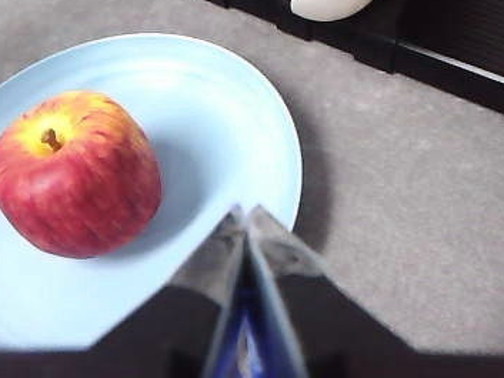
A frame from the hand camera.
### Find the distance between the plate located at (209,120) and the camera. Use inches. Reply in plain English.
The range from the camera to the plate located at (209,120) is 13.7 in.

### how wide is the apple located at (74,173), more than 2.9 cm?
Yes

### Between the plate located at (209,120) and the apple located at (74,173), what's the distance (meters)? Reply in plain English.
A straight line from the plate located at (209,120) to the apple located at (74,173) would be 0.101 m long.

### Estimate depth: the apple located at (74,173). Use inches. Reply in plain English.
The depth of the apple located at (74,173) is 10.4 in.

